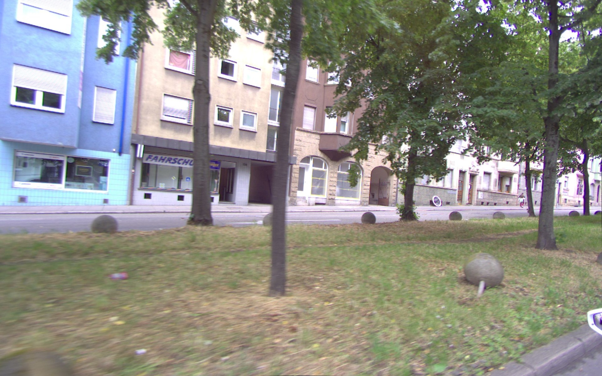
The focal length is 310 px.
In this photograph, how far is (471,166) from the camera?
30463mm

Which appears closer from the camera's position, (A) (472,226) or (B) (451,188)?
(A) (472,226)

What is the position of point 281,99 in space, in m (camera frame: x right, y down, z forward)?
(-0.23, -0.93, 3.29)

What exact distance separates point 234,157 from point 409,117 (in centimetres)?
1179

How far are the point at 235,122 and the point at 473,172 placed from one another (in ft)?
80.1

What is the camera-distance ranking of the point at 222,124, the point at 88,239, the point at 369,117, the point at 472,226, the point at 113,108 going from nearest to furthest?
the point at 88,239 < the point at 369,117 < the point at 472,226 < the point at 113,108 < the point at 222,124

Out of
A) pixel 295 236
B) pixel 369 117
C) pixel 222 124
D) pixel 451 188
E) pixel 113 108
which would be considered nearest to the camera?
pixel 295 236

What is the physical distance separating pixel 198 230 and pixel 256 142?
12883mm

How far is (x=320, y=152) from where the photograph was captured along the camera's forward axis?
21252mm

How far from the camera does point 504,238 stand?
7.70 meters

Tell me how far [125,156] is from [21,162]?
4017 millimetres

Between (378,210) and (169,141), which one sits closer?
(169,141)

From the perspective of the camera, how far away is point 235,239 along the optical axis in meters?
6.01

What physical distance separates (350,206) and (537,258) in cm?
1472

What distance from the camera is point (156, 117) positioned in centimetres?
1600

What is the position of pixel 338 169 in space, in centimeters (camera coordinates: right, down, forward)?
(252, -143, 2240)

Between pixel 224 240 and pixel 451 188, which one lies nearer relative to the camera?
pixel 224 240

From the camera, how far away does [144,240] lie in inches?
215

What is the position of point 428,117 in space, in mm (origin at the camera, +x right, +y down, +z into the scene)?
(2962, -1661, 7319)

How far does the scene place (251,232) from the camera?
6713mm

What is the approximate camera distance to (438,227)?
9238 millimetres

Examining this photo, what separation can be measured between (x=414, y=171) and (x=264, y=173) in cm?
1659

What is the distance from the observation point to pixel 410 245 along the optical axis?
638 cm
